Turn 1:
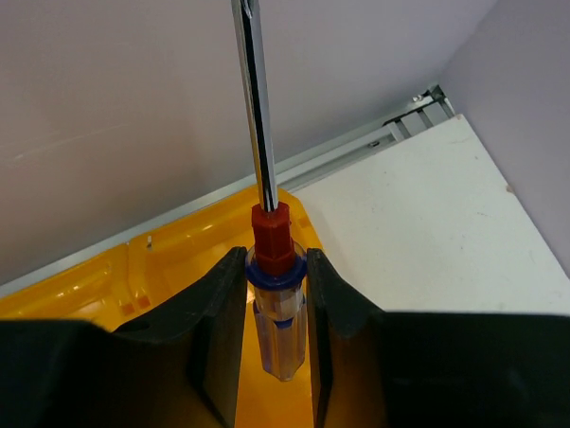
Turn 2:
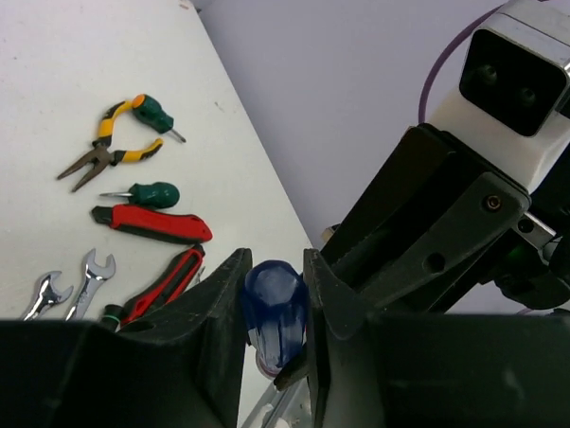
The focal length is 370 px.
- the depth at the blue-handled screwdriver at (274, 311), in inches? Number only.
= 4.7
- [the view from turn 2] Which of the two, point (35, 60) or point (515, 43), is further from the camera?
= point (35, 60)
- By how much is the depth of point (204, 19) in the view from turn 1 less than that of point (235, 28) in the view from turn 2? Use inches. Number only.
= 25.9
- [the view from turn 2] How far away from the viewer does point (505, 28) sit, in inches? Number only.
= 5.3
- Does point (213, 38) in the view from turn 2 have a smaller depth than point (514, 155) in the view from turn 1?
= nope
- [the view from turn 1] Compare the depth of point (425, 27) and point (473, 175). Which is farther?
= point (473, 175)
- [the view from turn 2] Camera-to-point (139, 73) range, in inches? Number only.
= 21.5
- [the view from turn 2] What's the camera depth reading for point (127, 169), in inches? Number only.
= 17.7
